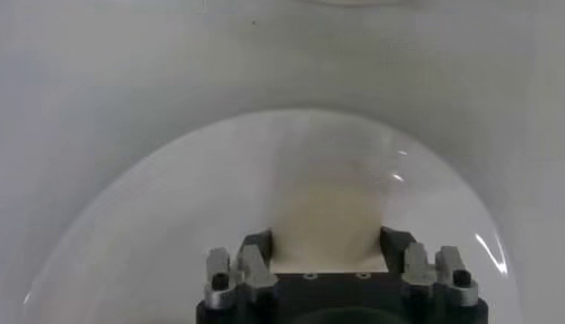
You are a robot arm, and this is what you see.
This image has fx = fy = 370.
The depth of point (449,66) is 25.8 centimetres.
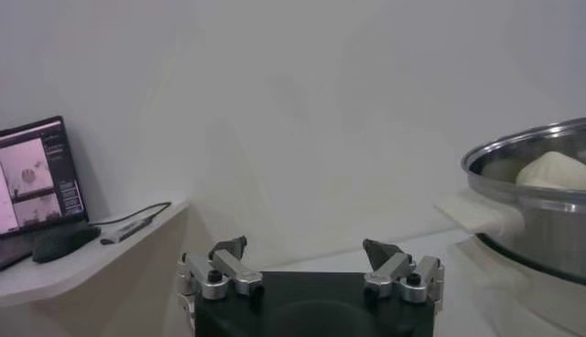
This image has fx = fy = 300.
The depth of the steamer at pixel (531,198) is 23.3 centimetres.
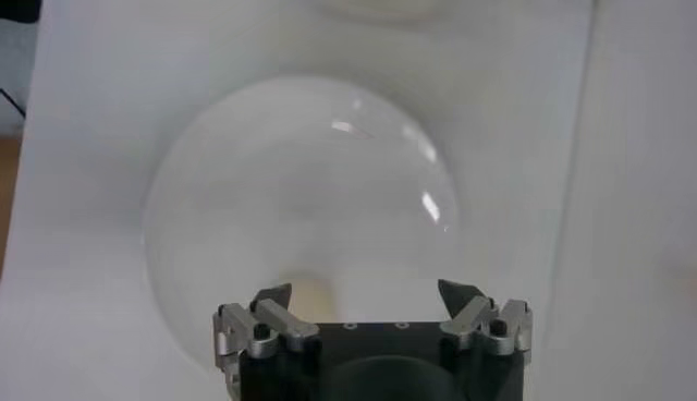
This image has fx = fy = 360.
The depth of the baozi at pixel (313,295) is 37.1 centimetres.
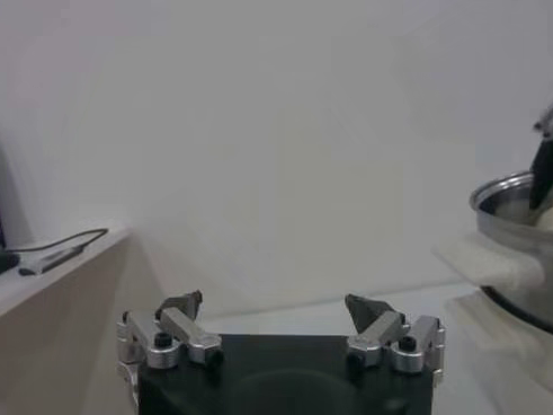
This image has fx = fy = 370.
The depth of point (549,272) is 24.7 centimetres.
